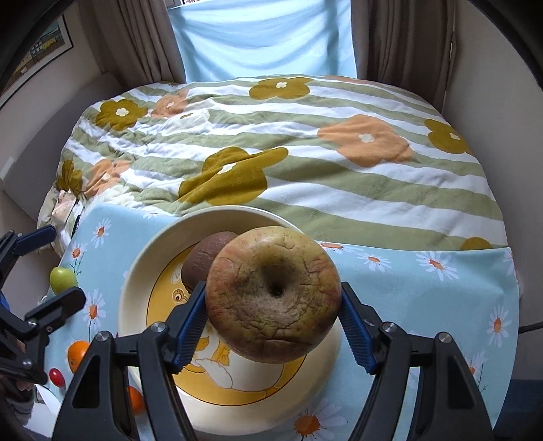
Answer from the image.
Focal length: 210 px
At what distance from the camera does the spot at (317, 229) appear in inches? Answer: Roughly 16.6 inches.
Which is nearest the camera out of the spot at (387, 147) and the spot at (385, 104)? Answer: The spot at (387, 147), it seems.
Under 40 inches from the camera, the spot at (300, 90)? True or false? Answer: true
Is the spot at (420, 158) less than 10 inches out from the lens? True or false? Answer: false
camera to the spot at (204, 183) distance pls
In inches, please. Answer: Estimated at 20.1 inches.
Distance of the spot at (368, 122) from the lens in inches? Answer: About 22.2 inches.
